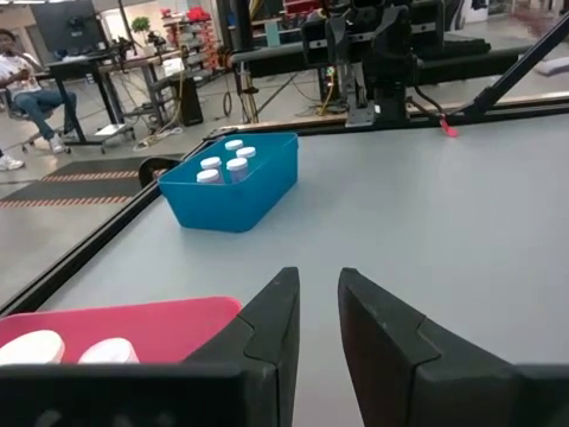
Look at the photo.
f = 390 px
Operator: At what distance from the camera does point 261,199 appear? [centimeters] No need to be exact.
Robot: Point 261,199 has a depth from the camera of 50 cm.
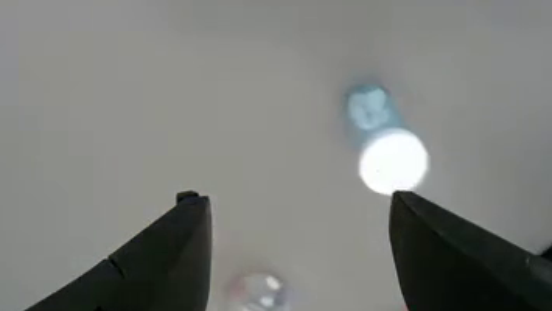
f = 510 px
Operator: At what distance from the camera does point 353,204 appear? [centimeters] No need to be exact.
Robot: Point 353,204 has a depth from the camera of 24 cm.
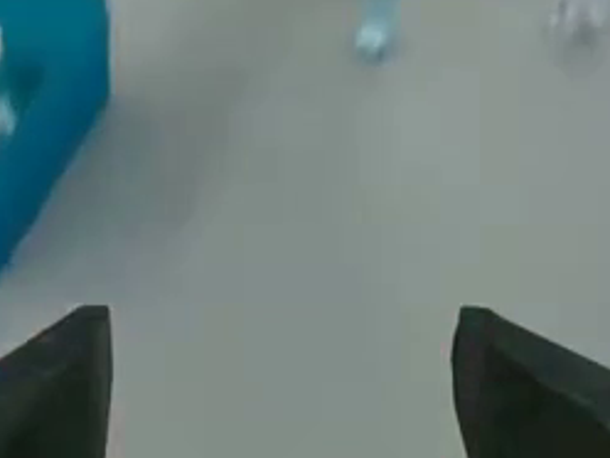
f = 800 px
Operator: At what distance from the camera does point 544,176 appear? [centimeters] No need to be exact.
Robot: Point 544,176 has a depth from the camera of 45 cm.
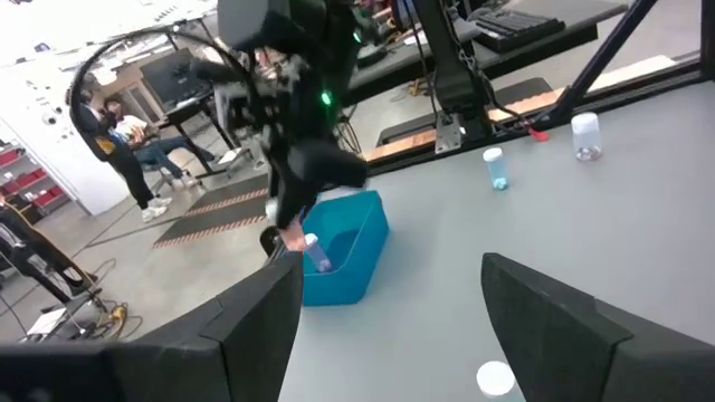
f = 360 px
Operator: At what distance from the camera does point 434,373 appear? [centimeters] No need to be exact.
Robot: Point 434,373 has a depth from the camera of 37 cm.
